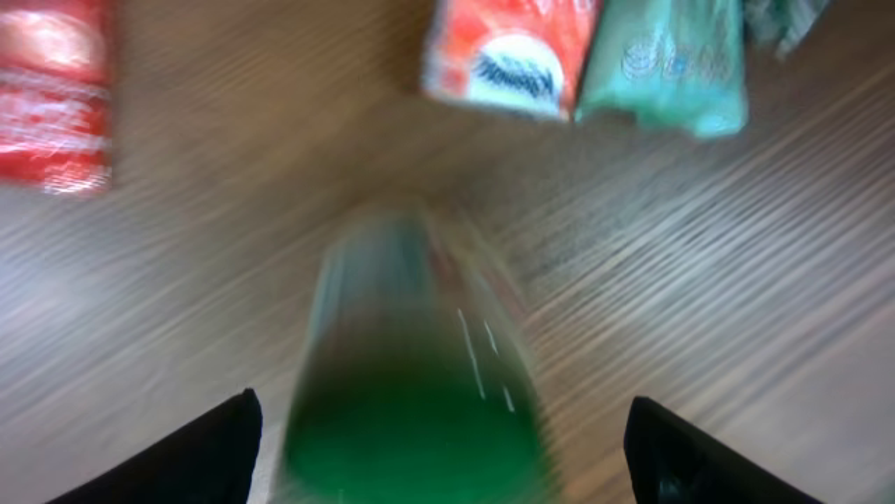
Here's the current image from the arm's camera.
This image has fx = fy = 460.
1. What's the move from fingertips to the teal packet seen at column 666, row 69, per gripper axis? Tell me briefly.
Roughly 8 centimetres right, 6 centimetres up and 11 centimetres forward.
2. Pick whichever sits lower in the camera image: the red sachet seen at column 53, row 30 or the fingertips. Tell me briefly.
In the camera image, the fingertips appear lower than the red sachet seen at column 53, row 30.
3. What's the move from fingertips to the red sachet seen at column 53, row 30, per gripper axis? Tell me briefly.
Roughly 13 centimetres left, 8 centimetres up and 9 centimetres forward.
